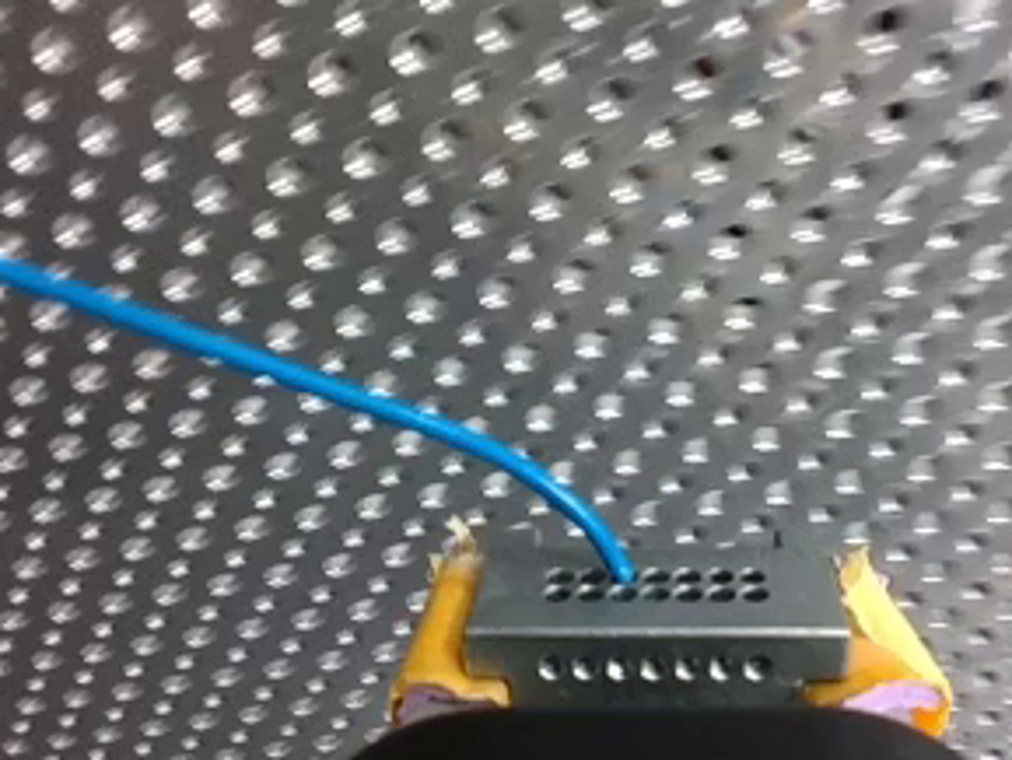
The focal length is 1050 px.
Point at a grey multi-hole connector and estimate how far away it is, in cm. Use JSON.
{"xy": [719, 632], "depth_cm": 11.2}
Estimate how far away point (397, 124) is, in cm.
24.4
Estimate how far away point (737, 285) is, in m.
0.264
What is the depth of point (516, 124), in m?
0.244
